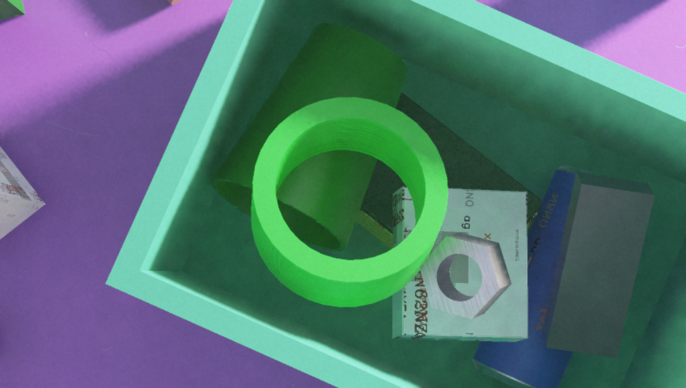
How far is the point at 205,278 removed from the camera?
104.4cm

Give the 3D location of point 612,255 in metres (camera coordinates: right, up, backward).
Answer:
(0.151, -0.034, -0.952)

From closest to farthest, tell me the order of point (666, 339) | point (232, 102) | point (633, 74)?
1. point (633, 74)
2. point (232, 102)
3. point (666, 339)

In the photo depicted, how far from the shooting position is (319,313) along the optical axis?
1.043m

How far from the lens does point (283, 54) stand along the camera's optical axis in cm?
105.1

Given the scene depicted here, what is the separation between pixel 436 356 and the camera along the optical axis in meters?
1.042

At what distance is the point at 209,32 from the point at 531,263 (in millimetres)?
246

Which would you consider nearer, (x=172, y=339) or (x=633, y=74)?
(x=633, y=74)

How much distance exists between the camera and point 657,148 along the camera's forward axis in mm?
955

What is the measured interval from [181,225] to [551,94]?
0.215 meters

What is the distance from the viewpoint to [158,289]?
0.827 meters

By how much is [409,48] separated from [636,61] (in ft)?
0.510

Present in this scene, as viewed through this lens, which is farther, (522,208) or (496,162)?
(496,162)

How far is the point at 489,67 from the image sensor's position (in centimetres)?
93.3

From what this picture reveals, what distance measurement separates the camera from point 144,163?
1.050 m

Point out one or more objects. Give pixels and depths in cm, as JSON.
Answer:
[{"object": "block", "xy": [597, 264], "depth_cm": 95.4}, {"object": "nut", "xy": [443, 285], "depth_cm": 87.9}]

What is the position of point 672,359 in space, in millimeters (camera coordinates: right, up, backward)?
(180, -90, -929)

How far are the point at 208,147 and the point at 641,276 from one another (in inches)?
12.08
